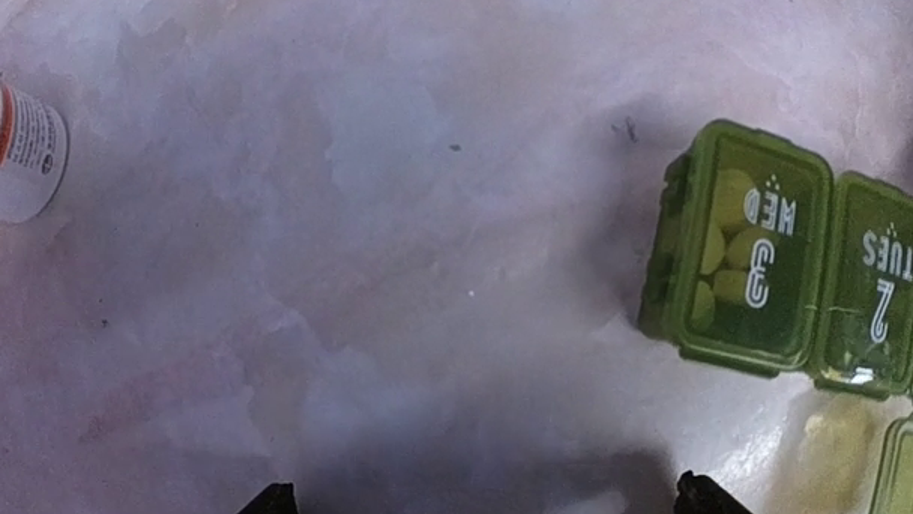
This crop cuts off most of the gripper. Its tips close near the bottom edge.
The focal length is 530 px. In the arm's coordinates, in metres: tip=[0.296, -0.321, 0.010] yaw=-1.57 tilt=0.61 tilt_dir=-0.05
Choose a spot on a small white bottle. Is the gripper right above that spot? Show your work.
Small white bottle: pixel (32, 126)
Going straight down, the gripper lands at: (488, 505)
Gap right in the image ≈ -0.106 m
Gap up in the image ≈ 0.081 m
Image right, in the arm's axes = (cos(yaw), sin(yaw)) = (cos(-1.57), sin(-1.57)) = (0.001, -1.000)
Image up, in the arm's axes = (-sin(yaw), cos(yaw)) = (1.000, 0.001)
Move = gap right · image right + gap up · image up = -0.106 · (0.001, -1.000) + 0.081 · (1.000, 0.001) = (0.081, 0.106) m
Goal = tip + move = (0.296, -0.321) + (0.081, 0.106) = (0.377, -0.215) m
Distance to move = √(0.081² + 0.106²) = 0.133 m
Lined up (within 0.02 m)? 0.133 ≥ 0.02, so no
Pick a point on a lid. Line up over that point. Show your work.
Lid: pixel (876, 281)
Going straight down, the gripper lands at: (488, 505)
Gap right in the image ≈ 0.072 m
Gap up in the image ≈ 0.040 m
Image right, in the arm's axes = (cos(yaw), sin(yaw)) = (cos(-1.57), sin(-1.57)) = (0.001, -1.000)
Image up, in the arm's axes = (-sin(yaw), cos(yaw)) = (1.000, 0.001)
Move = gap right · image right + gap up · image up = 0.072 · (0.001, -1.000) + 0.040 · (1.000, 0.001) = (0.040, -0.072) m
Goal = tip + move = (0.296, -0.321) + (0.040, -0.072) = (0.336, -0.393) m
Distance to move = √(0.040² + (-0.072)²) = 0.082 m
Already lined up (within 0.02 m)? 0.082 ≥ 0.02, so no
